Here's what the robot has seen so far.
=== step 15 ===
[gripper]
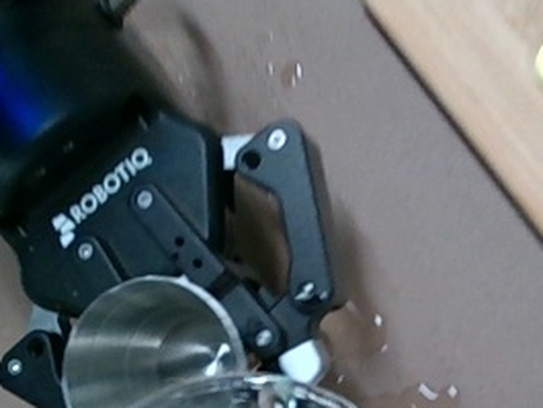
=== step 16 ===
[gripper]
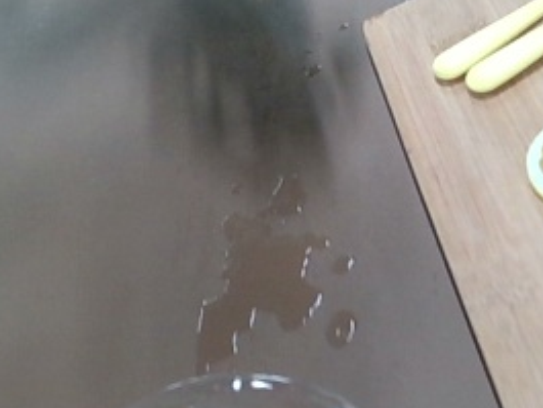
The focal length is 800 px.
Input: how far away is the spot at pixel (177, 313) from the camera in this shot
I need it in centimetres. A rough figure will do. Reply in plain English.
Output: Around 47 cm.
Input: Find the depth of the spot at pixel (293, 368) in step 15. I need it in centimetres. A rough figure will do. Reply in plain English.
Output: The depth is 23 cm.
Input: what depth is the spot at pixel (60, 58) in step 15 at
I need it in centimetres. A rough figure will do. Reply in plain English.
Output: It's 25 cm away.
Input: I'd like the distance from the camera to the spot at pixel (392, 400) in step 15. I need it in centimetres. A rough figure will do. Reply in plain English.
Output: It's about 30 cm away.
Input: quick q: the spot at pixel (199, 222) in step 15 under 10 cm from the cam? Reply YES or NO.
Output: NO
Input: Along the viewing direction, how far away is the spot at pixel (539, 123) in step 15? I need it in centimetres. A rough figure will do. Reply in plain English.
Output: It's about 28 cm away.
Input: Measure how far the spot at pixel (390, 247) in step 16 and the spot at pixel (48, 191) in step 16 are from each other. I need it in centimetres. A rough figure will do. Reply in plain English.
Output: It comes to 28 cm.
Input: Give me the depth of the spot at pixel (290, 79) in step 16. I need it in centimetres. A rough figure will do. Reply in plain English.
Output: Estimated at 55 cm.
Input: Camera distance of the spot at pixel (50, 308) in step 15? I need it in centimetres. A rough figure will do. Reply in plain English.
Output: About 26 cm from the camera.
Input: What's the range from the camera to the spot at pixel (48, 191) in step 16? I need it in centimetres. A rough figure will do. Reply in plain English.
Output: The depth is 59 cm.
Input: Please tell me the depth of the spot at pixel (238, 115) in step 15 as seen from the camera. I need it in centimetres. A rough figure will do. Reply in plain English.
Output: 34 cm or so.
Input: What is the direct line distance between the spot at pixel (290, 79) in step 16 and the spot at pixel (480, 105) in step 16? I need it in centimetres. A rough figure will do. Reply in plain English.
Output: 16 cm
